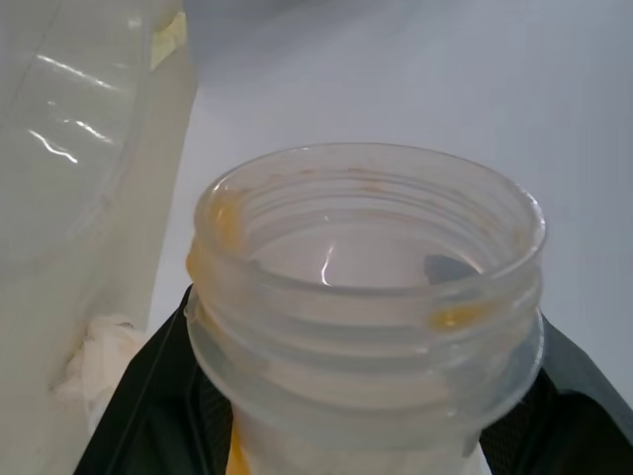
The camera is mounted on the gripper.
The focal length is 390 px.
Is point (558, 425) at a shallower depth than point (84, 333)? Write 1 for yes and 0 for no. 1
Depth estimate for point (212, 382), please. Around 6.6 cm.
For this image, determine the depth of point (214, 438). Its depth is about 6.7 cm.
